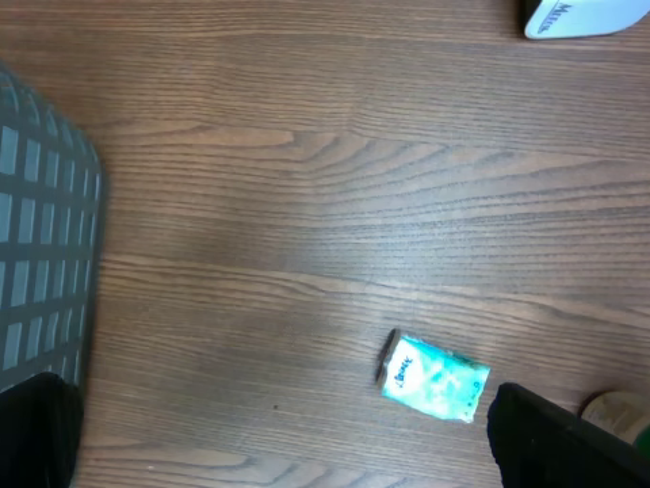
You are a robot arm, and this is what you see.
How wide is the teal packet at pixel column 434, row 380, for grasping purposes (cm)? Tell me briefly. Maybe 4.9cm.
What's the physical length of the teal packet at pixel column 434, row 380 (cm)? Tell me briefly. Probably 7.7cm.
The teal packet at pixel column 434, row 380 — depth (cm)? Tell me briefly. About 34.3cm from the camera.
